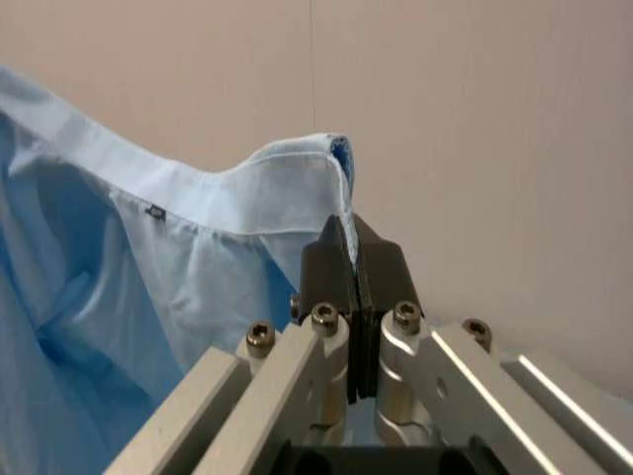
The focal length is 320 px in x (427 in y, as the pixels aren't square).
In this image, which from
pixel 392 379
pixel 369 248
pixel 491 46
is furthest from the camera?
pixel 491 46

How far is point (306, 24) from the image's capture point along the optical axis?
0.562 m

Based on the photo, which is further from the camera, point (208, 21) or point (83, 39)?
point (83, 39)

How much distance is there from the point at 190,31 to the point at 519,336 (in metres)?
0.790

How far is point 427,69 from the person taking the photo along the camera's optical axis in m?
0.490

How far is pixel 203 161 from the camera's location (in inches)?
31.36

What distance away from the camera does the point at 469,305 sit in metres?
0.572

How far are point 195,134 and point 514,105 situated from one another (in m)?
0.667

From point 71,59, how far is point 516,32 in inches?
44.69

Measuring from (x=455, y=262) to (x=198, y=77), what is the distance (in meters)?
0.616

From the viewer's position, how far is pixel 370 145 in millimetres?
573

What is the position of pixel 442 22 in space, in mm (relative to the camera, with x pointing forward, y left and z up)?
(461, -188, 237)

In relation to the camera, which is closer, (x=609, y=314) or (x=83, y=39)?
(x=609, y=314)

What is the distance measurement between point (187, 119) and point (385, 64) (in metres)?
0.499

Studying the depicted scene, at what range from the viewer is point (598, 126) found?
1.354 ft

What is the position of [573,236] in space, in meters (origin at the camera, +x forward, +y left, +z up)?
(0.463, -0.381, 0.005)

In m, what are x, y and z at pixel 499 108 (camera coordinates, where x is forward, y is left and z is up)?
(0.461, -0.271, 0.143)

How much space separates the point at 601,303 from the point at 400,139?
35.4cm

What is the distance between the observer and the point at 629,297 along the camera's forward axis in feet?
1.485

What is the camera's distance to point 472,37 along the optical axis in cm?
45.0

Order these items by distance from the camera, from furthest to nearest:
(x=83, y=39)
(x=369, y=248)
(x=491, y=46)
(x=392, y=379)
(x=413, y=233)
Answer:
(x=83, y=39), (x=413, y=233), (x=491, y=46), (x=369, y=248), (x=392, y=379)

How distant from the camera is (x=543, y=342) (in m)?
0.529

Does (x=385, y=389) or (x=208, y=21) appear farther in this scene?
(x=208, y=21)
